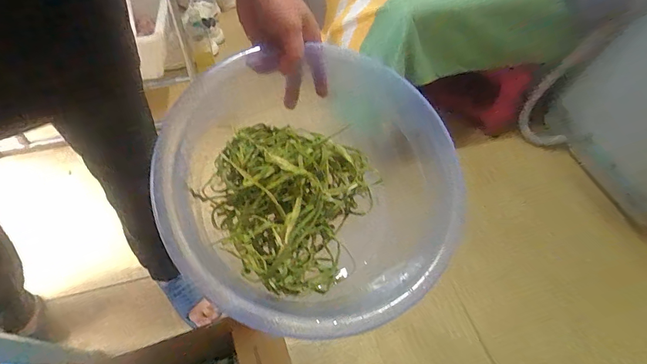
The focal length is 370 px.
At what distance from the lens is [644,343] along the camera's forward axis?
26.50 inches

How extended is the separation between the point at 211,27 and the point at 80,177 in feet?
2.524

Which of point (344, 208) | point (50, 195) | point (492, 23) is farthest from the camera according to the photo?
point (50, 195)

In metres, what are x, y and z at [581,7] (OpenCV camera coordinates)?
(0.310, -0.210, 0.444)

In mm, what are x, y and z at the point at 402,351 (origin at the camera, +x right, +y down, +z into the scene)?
(178, 383, 834)

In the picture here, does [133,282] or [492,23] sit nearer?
[492,23]

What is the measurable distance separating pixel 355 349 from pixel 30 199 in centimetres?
113.9

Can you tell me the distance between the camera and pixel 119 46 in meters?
0.516

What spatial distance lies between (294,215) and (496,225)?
0.688 metres

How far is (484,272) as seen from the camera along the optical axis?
1.012m

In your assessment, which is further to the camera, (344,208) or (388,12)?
(388,12)

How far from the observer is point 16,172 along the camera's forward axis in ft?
3.904

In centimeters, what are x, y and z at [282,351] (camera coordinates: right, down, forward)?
(-7.5, 31.3, 68.2)

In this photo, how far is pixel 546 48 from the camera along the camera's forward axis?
1.787ft

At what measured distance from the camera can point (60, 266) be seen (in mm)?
1218

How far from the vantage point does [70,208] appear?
1255 millimetres

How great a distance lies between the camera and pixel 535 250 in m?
0.853

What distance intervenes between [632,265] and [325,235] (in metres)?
0.659

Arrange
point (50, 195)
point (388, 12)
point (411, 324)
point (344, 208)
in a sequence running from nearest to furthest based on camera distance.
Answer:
point (344, 208) → point (411, 324) → point (388, 12) → point (50, 195)

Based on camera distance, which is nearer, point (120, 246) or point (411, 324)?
point (411, 324)

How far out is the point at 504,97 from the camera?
2.471 feet

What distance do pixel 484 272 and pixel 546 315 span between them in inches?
6.71

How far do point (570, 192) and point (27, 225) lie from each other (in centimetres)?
156.4
